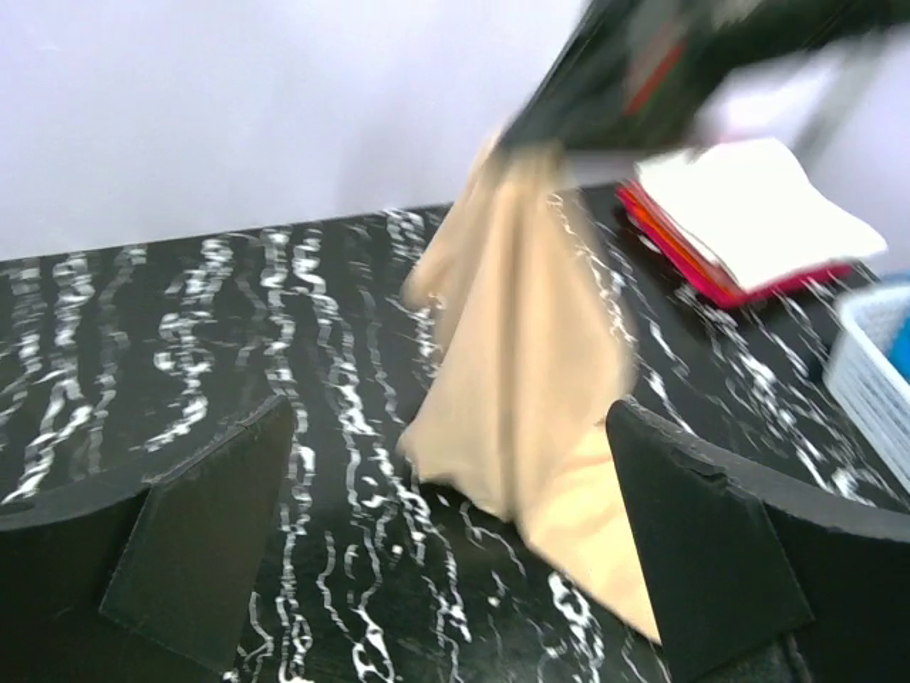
Q: How far are the pincers' tips from the tan cloth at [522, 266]? [cm] Number only.
A: 16.5
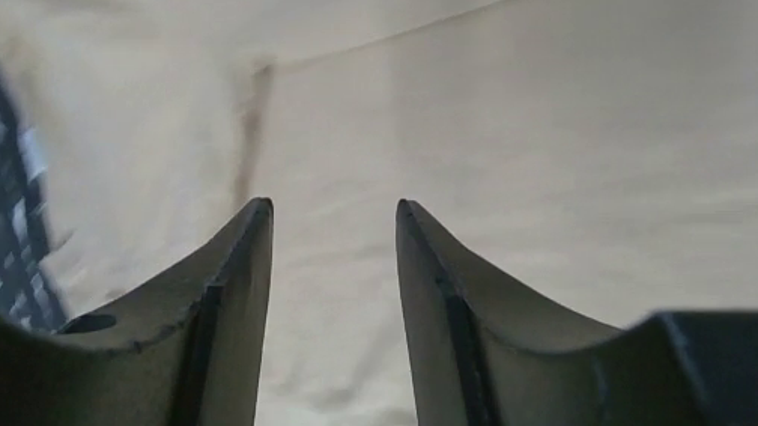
Q: How far are the pincers' tips from the tan cloth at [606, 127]? [cm] Number only.
A: 10.4
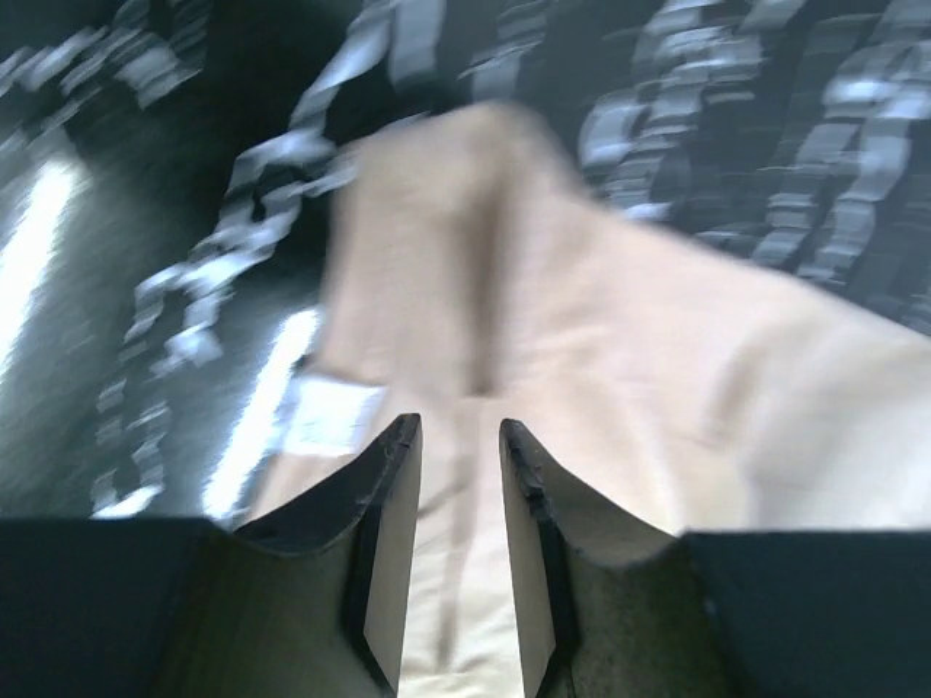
Q: How far are the pincers' tips from the tan cloth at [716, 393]? [cm] Number only.
A: 21.9
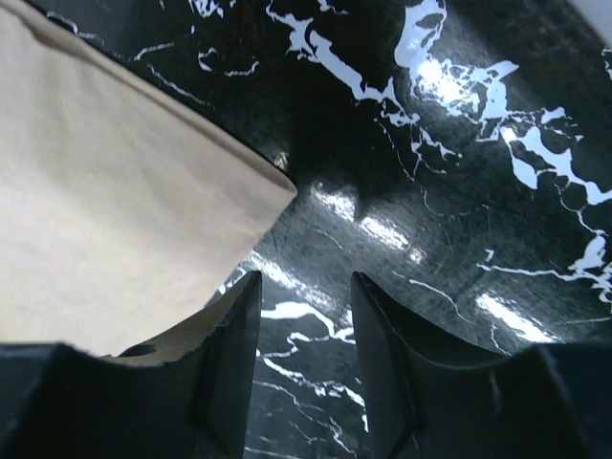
Q: How far are the pincers' tips from the tan cloth at [135, 205]? [cm] Number only.
A: 9.2
